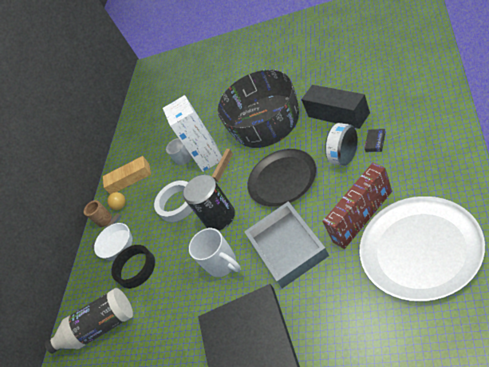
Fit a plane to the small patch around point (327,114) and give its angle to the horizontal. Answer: 90°
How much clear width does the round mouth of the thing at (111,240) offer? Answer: 9 centimetres
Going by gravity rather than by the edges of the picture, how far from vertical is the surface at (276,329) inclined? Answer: 90°
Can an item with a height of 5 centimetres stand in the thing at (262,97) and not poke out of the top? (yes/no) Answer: yes
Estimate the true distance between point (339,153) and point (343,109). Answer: 13 centimetres
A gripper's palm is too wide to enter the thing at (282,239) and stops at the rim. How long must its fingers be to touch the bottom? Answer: 2 centimetres
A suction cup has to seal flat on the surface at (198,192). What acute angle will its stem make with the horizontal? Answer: 90°
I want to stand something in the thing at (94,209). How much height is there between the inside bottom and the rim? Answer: 5 centimetres
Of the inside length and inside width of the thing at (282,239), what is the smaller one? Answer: 9 centimetres
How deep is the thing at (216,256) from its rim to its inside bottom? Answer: 8 centimetres
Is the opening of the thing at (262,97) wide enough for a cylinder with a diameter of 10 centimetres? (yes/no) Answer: yes
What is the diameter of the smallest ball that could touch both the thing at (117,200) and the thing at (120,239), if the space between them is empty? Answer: 5 centimetres
